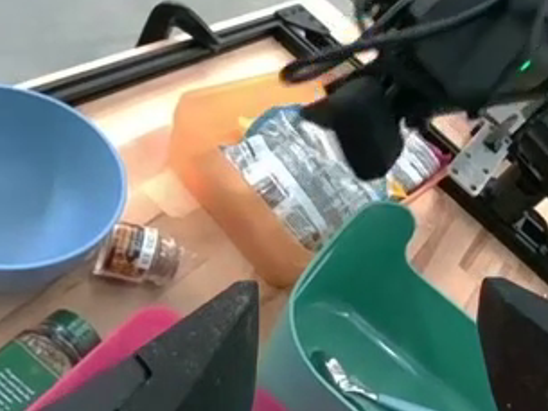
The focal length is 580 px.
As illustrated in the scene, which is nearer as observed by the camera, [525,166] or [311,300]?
[311,300]

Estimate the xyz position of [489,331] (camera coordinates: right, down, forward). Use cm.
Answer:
(3.8, 2.2, 9.9)

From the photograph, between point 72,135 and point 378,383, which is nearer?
point 72,135

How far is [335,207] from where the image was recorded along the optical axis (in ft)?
1.610

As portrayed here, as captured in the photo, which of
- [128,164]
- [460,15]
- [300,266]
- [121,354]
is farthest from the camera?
[128,164]

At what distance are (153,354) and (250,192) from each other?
405 millimetres

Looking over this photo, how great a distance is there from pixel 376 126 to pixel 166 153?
237mm

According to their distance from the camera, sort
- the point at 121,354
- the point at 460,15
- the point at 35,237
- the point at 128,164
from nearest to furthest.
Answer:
1. the point at 460,15
2. the point at 121,354
3. the point at 35,237
4. the point at 128,164

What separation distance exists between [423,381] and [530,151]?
0.297 metres

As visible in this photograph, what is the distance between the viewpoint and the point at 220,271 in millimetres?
487

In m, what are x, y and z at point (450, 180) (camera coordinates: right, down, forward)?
(0.215, -0.031, 0.695)

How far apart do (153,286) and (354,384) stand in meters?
0.178

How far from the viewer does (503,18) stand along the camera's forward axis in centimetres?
29.7

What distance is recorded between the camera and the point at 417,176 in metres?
0.595

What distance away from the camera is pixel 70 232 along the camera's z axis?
42.1cm

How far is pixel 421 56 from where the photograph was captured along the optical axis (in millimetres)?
321

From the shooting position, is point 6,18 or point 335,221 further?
point 6,18

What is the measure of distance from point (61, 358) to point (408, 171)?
14.97 inches

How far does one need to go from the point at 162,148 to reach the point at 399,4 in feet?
0.877

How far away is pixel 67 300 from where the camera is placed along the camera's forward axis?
41.5 centimetres

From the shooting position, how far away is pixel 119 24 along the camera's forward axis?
201.1 cm

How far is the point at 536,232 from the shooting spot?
2.324ft

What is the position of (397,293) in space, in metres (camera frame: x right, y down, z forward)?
(0.106, 0.075, 0.488)
